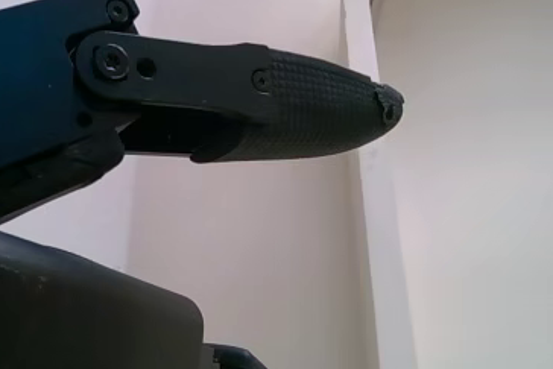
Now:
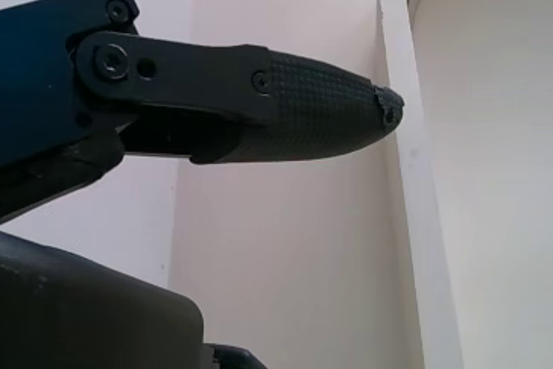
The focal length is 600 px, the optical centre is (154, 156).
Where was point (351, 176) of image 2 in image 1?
[312, 178]
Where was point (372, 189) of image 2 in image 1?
[333, 191]
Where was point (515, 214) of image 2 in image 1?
[472, 218]
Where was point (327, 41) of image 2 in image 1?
[290, 41]
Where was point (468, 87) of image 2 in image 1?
[428, 90]
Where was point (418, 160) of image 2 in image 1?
[377, 164]
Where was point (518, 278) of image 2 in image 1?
[474, 282]
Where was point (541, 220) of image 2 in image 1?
[497, 224]
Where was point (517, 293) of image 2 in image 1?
[472, 297]
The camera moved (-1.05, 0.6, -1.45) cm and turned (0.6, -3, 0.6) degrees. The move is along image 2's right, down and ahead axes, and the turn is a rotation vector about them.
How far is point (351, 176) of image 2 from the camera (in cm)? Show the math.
In image 1: (312, 178)
Lens distortion: small
Without the rotation = (312, 178) rotated by (-0.6, 3, -0.6) degrees = (346, 183)
Shift in y = 183 − 176 = 7 px, too small to triangulate
Depth ≈ 63.6 cm
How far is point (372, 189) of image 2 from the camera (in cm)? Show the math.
In image 1: (333, 191)
Lens distortion: small
Without the rotation = (333, 191) rotated by (-0.6, 3, -0.6) degrees = (368, 196)
Shift in y = 196 − 189 = 7 px, too small to triangulate
Depth ≈ 62.2 cm
